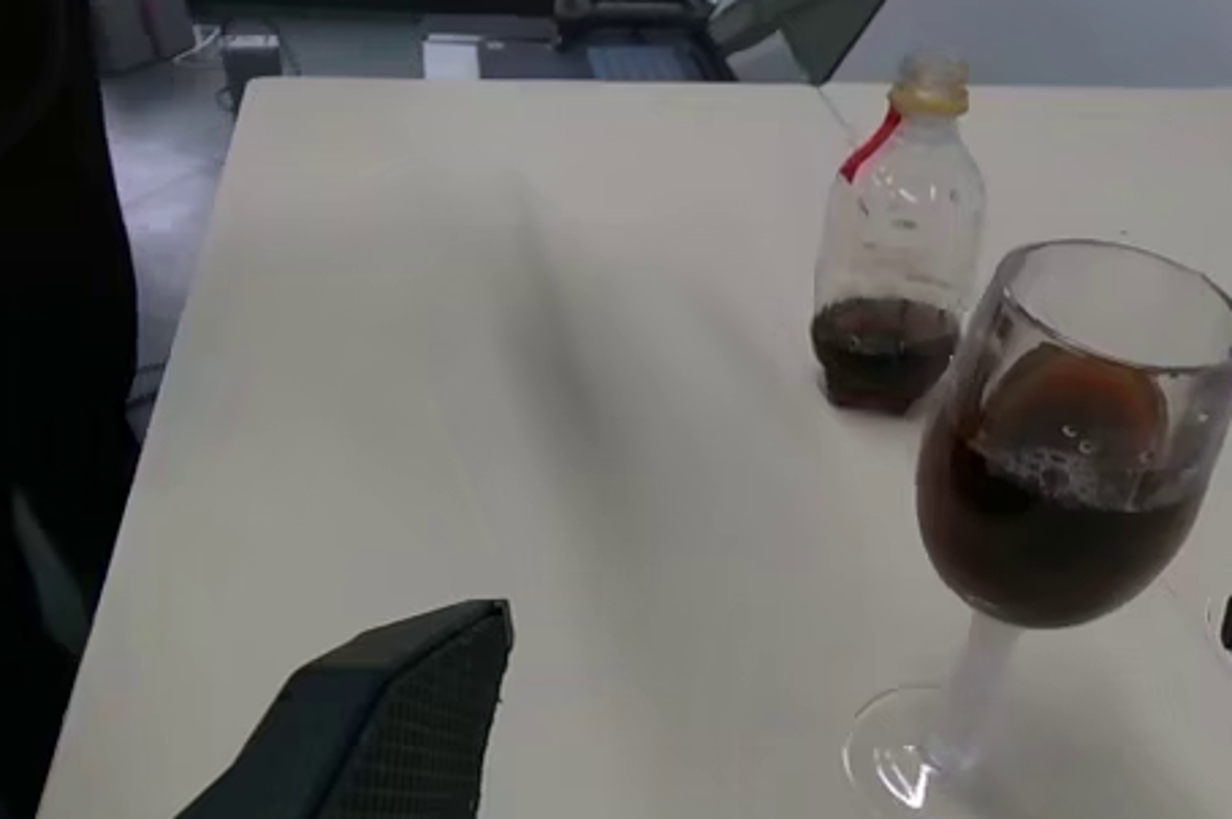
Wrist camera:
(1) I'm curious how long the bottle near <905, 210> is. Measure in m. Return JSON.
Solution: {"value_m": 0.149}
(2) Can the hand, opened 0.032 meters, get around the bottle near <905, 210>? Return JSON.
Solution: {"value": false}
